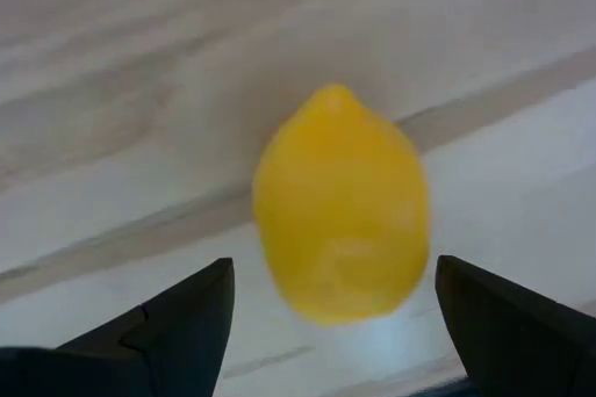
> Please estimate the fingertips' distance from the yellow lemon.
The separation between the fingertips and the yellow lemon measures 3.0 cm.
